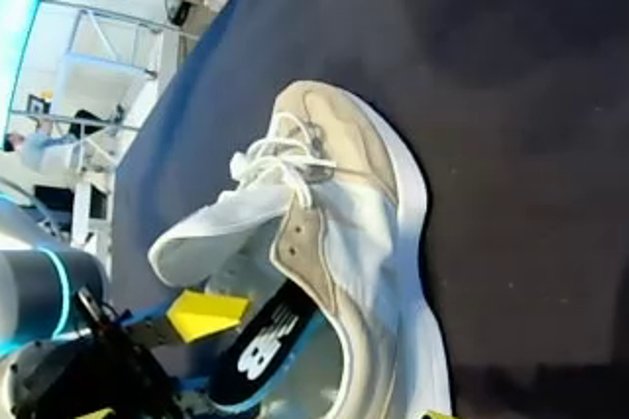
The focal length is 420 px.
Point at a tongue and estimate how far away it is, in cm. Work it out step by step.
Pixel: (197, 246)
Opposite edges: (158, 276), (284, 185)
Span in pixels = sqrt((284 - 158)^2 + (276 - 185)^2) = 155 px
Physical span ≈ 8.9 cm
Depth = focal length * physical span / span in pixels = 420 * 8.9 / 155 = 24.1 cm
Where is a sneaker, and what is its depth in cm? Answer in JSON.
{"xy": [323, 213], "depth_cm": 23.0}
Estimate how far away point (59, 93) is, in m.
3.113
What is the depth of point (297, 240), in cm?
22.0
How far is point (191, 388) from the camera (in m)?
0.272
